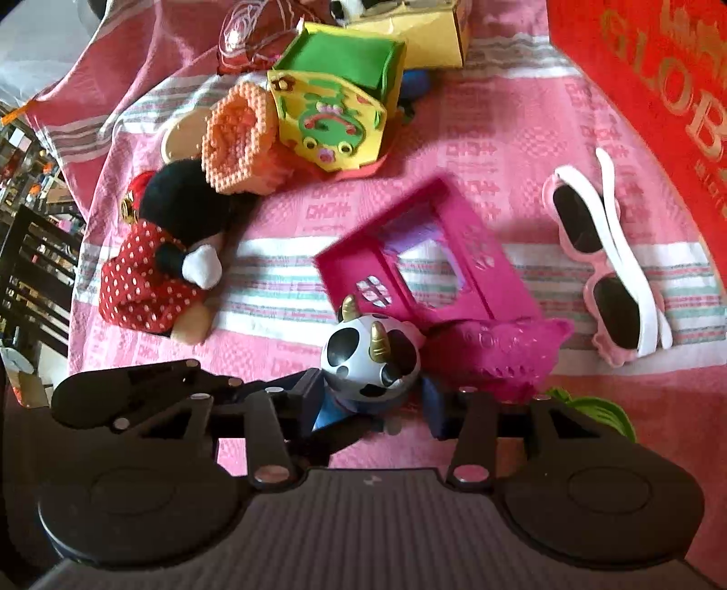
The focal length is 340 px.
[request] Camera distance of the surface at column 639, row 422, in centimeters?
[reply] 13.9 cm
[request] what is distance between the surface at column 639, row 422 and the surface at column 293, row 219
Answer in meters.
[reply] 0.291 m
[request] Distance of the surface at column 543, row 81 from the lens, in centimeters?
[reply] 23.1 cm
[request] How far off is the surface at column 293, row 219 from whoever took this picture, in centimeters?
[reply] 27.5 cm
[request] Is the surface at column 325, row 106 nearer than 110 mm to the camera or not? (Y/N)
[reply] N
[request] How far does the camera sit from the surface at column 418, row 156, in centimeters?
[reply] 25.0 cm
